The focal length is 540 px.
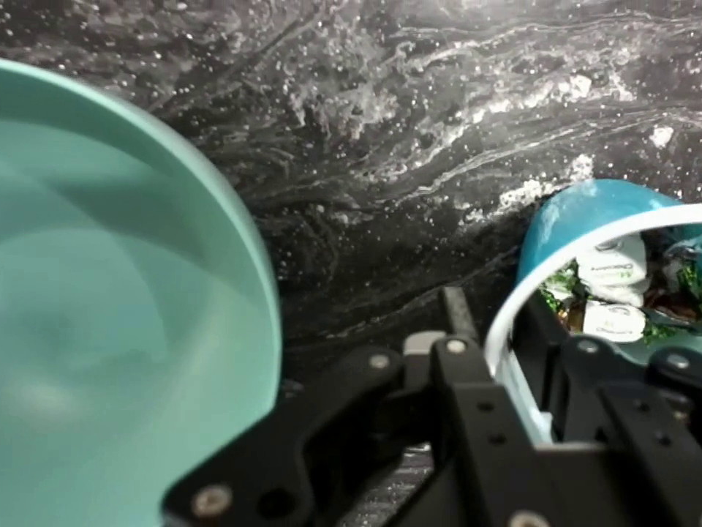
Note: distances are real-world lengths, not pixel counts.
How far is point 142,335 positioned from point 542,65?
19.9 centimetres

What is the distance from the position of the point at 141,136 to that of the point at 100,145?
4.0 centimetres

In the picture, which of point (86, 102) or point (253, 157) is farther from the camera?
point (253, 157)

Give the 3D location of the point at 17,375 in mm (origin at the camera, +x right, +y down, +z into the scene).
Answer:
(-141, 47, 239)

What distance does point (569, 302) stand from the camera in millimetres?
211

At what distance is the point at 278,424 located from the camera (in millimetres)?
99

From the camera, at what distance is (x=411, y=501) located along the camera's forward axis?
0.279 ft

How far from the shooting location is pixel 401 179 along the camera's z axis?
8.62 inches

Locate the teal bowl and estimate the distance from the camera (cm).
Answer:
(210, 330), 23.3 cm

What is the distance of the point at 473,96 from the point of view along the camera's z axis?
0.208m

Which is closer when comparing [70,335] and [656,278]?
[656,278]

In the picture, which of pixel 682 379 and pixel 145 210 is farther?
pixel 145 210

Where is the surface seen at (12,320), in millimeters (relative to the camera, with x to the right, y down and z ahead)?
(-141, 24, 236)

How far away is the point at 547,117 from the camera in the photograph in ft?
0.695

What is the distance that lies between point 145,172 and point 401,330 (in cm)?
12.2

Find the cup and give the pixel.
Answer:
(580, 208)

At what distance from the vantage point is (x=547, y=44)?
0.202m

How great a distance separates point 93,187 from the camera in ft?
0.698
